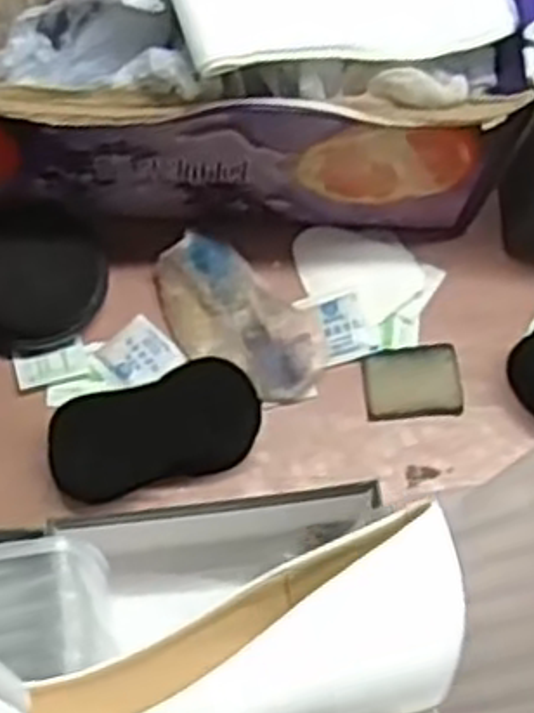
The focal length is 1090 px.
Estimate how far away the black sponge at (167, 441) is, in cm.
66.3
